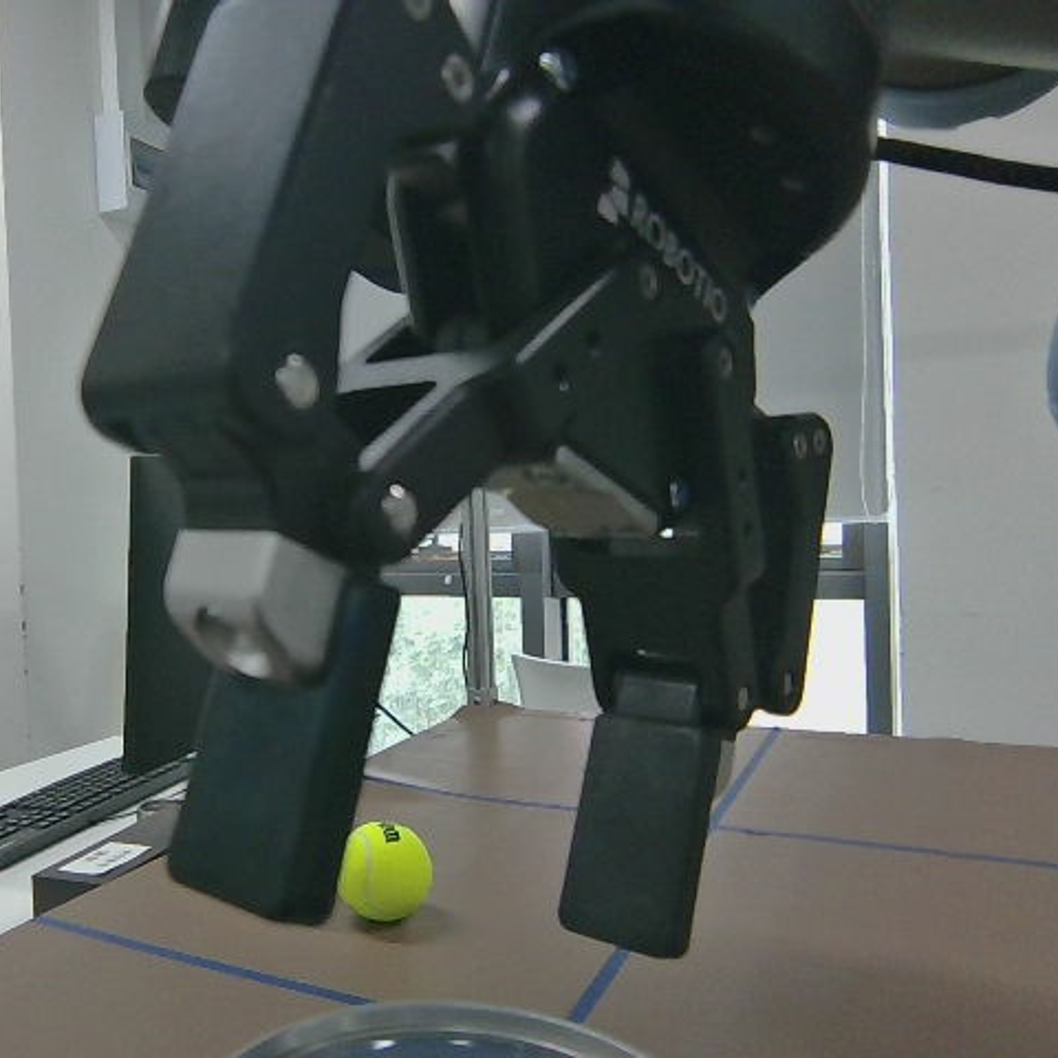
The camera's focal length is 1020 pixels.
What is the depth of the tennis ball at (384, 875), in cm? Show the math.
Real size ≈ 6.5 cm
Endpoints: (384, 823), (384, 920)
Size in the image = 920 − 823 = 97 px
Depth = focal length × real size / size in the image = 1020 × 6.5 / 97 = 68.4 cm
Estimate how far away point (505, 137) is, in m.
0.132
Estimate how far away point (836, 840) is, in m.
0.850
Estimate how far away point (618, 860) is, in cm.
17.7
